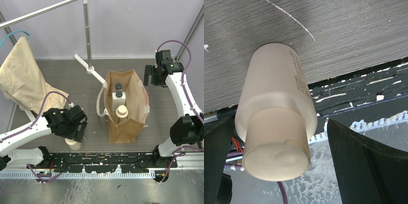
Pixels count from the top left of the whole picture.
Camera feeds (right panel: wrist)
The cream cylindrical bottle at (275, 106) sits 3.4 centimeters from the gripper's fingertips.
